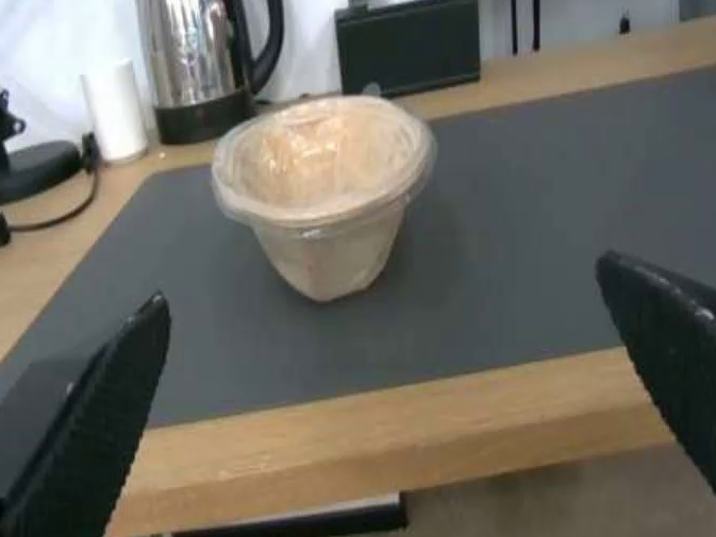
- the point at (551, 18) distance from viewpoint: 273.3 cm
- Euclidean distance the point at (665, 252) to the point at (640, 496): 105.5 cm
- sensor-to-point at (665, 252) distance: 31.8 cm
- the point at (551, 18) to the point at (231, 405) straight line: 290.0 cm
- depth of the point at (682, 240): 32.4 cm
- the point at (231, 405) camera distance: 26.3 cm
